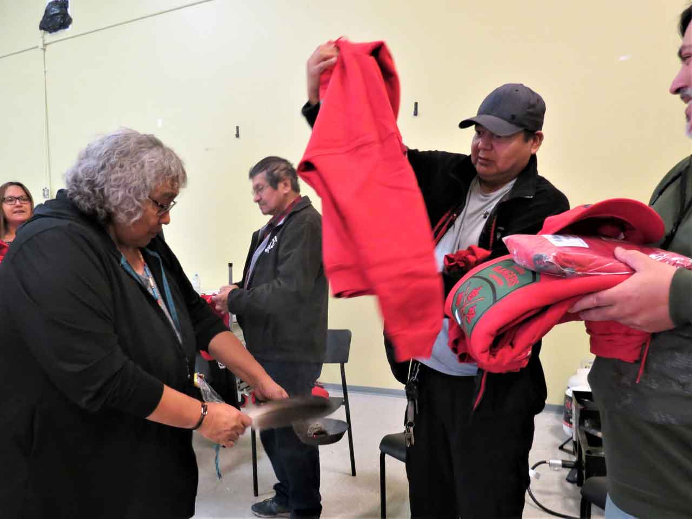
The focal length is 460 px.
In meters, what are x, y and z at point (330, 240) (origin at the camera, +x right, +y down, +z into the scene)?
(-0.03, -0.03, 0.81)

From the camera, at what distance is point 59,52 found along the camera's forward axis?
466 cm

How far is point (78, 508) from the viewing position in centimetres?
102

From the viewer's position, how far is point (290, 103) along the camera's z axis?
378cm

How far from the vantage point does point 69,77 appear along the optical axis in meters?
4.62

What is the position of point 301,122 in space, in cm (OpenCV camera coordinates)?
(-36, -110, 371)

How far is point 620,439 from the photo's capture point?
0.82 metres

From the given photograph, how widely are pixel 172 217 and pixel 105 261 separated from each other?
138 inches

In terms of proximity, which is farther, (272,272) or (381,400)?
(381,400)

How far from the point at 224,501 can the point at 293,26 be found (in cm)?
335

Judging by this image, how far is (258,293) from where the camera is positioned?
2.03 m

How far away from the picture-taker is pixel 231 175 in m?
4.06

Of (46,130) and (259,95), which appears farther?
(46,130)

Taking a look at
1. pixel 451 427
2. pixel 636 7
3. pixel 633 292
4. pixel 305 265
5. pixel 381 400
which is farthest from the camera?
pixel 381 400

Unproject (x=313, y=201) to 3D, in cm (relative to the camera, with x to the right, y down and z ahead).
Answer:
(-24, -44, 349)

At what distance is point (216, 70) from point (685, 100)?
3.86 metres

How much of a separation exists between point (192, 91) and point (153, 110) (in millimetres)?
472

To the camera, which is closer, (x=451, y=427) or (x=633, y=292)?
(x=633, y=292)

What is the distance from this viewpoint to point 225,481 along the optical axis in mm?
2434

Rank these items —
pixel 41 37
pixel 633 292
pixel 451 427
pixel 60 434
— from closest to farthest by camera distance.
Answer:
pixel 633 292
pixel 60 434
pixel 451 427
pixel 41 37

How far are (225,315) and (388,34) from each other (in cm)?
234

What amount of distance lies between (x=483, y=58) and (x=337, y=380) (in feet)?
8.70

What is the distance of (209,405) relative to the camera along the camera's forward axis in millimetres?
1133
